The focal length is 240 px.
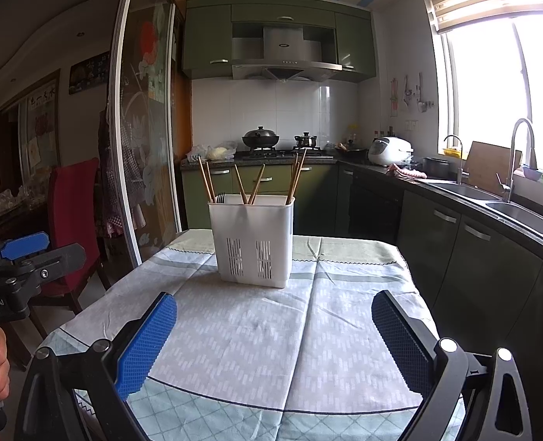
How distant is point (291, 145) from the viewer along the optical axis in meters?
2.32

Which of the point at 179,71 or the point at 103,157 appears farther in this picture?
the point at 179,71

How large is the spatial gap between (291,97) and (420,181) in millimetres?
1637

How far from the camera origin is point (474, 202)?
2.252ft

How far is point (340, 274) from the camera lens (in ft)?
1.51

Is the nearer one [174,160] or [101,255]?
[174,160]

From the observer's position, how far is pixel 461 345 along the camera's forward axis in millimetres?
631

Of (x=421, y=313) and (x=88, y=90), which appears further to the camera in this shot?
(x=88, y=90)

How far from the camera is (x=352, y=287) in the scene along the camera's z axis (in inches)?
16.35

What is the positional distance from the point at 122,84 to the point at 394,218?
1.49 meters

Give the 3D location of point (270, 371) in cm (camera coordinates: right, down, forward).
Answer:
(-0.1, 18.7, 25.6)

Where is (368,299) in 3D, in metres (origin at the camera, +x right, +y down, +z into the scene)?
(0.170, 0.137, 0.380)

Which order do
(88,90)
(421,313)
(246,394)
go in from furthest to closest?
(88,90)
(421,313)
(246,394)

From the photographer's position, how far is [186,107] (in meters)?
1.98

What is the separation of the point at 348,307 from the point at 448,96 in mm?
1773

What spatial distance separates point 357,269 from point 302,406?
0.33m

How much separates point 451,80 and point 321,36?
1.33m

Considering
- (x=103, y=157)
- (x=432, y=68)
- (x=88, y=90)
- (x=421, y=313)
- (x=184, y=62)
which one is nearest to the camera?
(x=421, y=313)

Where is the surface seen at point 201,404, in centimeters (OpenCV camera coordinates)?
(-8.0, 20.7, 20.3)

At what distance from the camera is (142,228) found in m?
1.07

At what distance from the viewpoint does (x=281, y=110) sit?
2206 mm

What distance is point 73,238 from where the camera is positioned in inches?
33.80

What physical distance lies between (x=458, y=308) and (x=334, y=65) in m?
1.93
